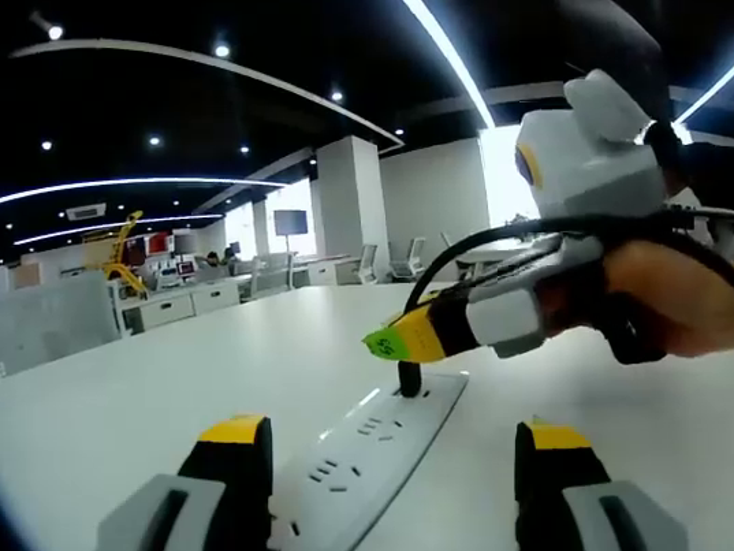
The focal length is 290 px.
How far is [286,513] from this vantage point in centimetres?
9.0

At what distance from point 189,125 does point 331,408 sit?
13.683 feet

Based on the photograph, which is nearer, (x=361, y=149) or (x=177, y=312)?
(x=177, y=312)

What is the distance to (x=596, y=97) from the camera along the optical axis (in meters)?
0.081

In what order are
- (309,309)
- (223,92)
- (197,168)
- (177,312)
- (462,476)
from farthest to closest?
(197,168), (223,92), (177,312), (309,309), (462,476)

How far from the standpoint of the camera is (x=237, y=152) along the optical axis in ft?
13.781

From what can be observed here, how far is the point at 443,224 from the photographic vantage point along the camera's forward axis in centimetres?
473.3

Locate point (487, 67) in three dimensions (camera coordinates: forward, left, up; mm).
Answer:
(2463, -1319, 2414)

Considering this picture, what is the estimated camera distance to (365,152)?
4238mm

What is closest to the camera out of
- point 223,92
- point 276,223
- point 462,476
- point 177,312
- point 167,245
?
point 462,476

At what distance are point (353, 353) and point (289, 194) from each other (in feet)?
21.046

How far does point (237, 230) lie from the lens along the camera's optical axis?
607.1cm

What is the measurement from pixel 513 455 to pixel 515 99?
163.24 inches

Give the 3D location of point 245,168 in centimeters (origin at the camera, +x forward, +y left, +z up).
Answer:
(504.2, 241.3, 209.0)

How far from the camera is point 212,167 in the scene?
4.471m

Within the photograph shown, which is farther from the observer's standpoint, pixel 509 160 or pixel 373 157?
pixel 373 157

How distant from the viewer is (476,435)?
133mm

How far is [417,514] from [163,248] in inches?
297.82

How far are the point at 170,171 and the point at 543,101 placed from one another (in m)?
6.103

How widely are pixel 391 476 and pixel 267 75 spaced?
314.5 centimetres

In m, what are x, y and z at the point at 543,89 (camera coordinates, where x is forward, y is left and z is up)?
(2.625, -2.209, 2.447)

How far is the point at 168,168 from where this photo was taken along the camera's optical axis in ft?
12.816

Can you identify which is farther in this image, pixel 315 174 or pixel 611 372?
pixel 315 174
